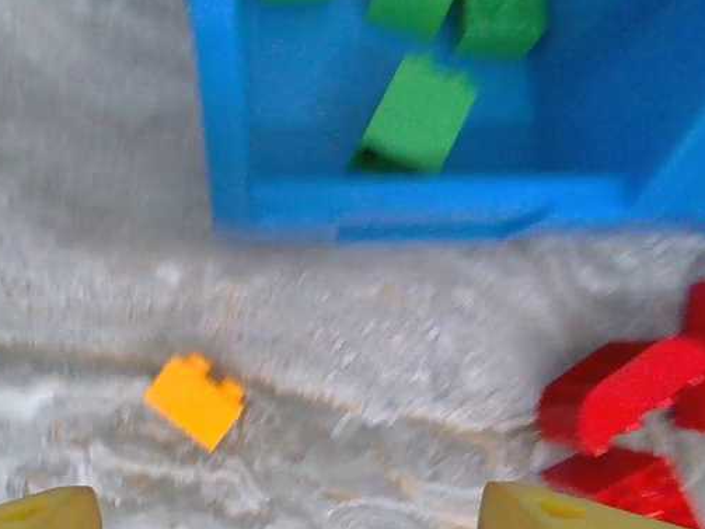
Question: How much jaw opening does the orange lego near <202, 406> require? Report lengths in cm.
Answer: about 2.1 centimeters

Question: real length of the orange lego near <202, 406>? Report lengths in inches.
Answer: about 1.3 inches

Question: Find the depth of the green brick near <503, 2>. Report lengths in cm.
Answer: about 22.4 centimeters

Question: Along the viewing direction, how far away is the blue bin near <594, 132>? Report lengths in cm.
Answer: about 20.0 centimeters

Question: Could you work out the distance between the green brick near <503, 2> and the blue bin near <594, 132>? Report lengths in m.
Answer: about 0.070 meters

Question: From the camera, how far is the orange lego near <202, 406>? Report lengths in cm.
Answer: about 19.5 centimeters

